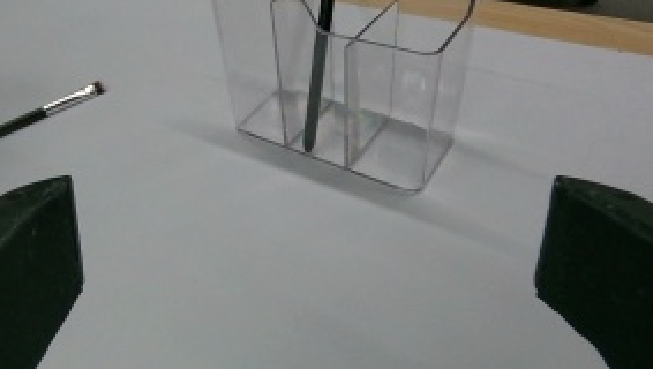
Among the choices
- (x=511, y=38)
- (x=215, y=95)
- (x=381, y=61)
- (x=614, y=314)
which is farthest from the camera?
(x=511, y=38)

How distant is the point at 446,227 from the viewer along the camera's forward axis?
10.27 inches

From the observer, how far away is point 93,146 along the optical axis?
1.042 ft

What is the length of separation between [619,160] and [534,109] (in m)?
0.06

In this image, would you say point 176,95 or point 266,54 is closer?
point 266,54

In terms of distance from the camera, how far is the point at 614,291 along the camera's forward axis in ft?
0.28

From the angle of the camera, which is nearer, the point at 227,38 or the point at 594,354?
the point at 594,354

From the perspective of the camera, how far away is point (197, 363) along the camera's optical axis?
0.685 ft

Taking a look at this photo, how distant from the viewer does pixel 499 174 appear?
11.33 inches

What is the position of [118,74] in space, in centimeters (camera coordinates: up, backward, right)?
(8.8, -38.4, -16.7)

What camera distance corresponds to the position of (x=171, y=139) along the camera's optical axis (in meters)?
0.32

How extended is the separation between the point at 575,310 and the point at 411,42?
0.706ft

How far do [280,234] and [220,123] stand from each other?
10.9 cm

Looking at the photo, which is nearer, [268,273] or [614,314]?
[614,314]

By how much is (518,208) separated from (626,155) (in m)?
0.08

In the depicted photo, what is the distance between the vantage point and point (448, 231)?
0.26 m

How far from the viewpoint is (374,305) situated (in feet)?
0.75

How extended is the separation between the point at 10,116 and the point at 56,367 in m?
0.23

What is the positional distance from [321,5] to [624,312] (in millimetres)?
229

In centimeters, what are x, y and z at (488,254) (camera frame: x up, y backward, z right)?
(-3.3, -24.8, 7.5)

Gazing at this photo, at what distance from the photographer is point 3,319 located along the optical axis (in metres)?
0.06

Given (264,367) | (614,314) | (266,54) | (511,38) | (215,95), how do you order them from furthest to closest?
1. (511,38)
2. (215,95)
3. (266,54)
4. (264,367)
5. (614,314)

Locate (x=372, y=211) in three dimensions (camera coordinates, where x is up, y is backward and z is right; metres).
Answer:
(-0.014, -0.270, 0.023)
